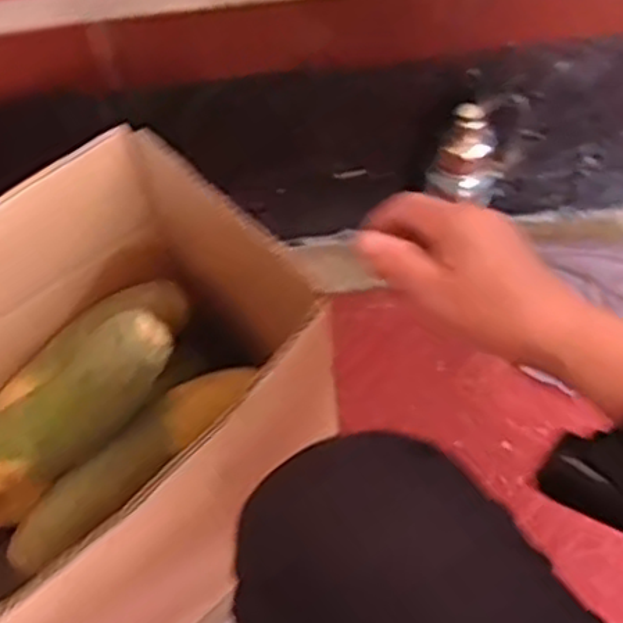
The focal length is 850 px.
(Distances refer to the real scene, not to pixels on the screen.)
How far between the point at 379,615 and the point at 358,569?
2.6 centimetres

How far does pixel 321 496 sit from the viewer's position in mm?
433

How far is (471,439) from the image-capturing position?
93.3cm

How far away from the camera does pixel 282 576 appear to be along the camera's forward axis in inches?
17.08

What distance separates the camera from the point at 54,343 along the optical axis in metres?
0.623

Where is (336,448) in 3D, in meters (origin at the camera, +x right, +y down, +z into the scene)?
(0.013, 0.071, 0.433)

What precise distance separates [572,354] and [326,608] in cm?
17.9

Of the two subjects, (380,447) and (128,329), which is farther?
(128,329)

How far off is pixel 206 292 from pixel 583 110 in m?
0.493

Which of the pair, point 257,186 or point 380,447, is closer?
point 380,447

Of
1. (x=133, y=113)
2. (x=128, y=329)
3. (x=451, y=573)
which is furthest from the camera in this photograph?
(x=133, y=113)

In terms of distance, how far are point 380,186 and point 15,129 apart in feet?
1.433

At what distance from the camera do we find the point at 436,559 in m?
0.424

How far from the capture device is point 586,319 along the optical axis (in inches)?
15.73

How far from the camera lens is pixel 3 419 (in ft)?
1.882

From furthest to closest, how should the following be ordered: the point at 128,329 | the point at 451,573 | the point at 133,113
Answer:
the point at 133,113 → the point at 128,329 → the point at 451,573

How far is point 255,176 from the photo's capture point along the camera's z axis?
0.965 metres

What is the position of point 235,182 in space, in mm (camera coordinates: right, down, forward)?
(-87, -145, 971)

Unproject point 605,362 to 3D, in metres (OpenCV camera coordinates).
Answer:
(0.138, 0.024, 0.398)

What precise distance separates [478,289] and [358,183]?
0.580 metres

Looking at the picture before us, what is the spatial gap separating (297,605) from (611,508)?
0.544 feet

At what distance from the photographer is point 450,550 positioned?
42.3cm

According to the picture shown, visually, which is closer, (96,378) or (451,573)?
(451,573)
